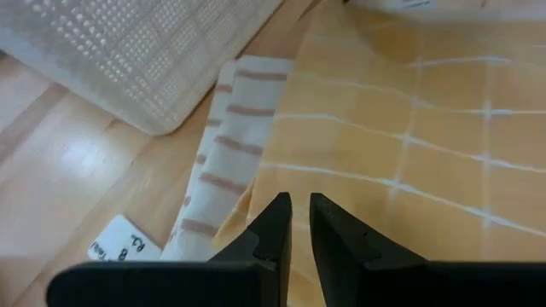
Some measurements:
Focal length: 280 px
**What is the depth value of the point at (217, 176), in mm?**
211 mm

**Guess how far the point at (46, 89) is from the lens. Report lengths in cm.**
27.3 cm

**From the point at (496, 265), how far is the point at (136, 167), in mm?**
237 mm

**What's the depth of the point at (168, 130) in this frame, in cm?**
22.8 cm

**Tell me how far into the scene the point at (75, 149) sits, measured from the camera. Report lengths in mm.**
238 mm

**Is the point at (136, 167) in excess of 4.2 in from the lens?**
yes

